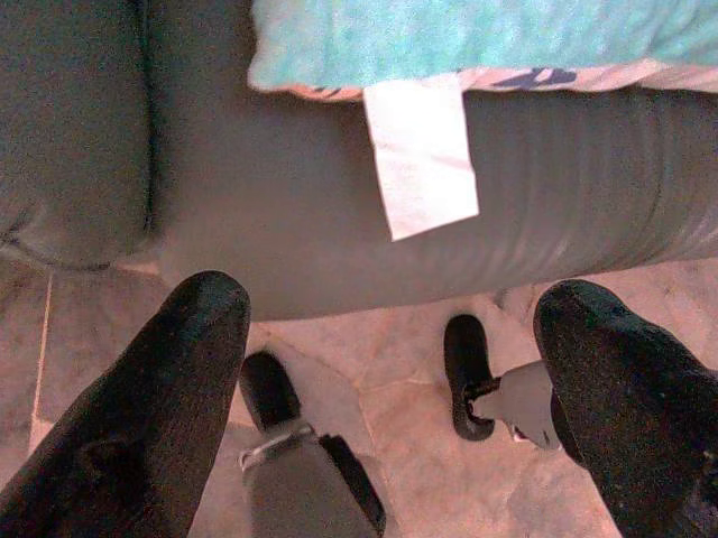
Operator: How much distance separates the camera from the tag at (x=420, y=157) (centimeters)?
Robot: Approx. 20 centimeters
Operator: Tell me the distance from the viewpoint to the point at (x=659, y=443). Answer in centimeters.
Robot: Approx. 6 centimeters
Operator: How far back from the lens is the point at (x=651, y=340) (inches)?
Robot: Approx. 3 inches
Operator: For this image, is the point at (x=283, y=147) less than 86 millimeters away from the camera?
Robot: No
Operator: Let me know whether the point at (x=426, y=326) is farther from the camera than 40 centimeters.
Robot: Yes
